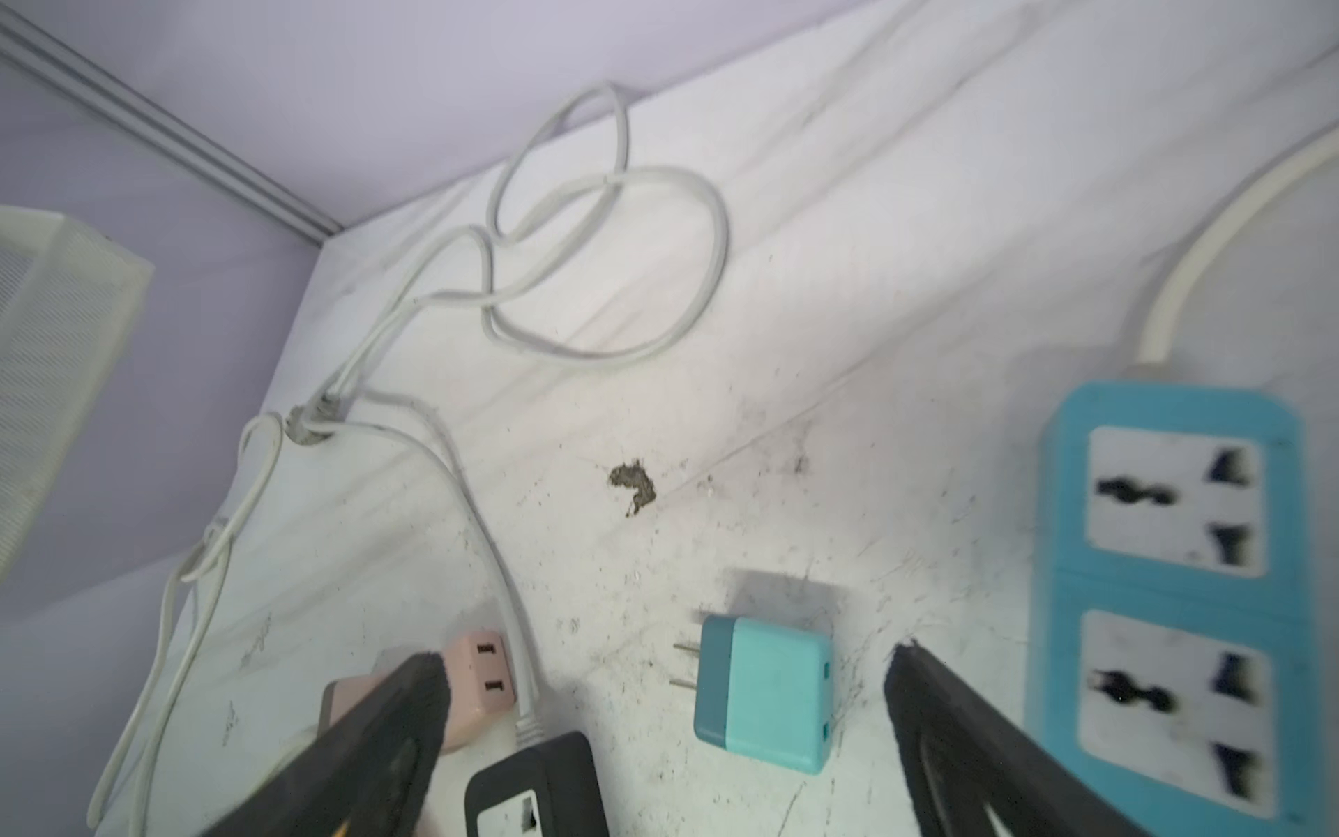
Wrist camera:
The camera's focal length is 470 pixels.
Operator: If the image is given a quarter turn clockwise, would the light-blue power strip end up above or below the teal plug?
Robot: Below
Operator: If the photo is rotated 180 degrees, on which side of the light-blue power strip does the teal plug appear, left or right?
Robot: Right
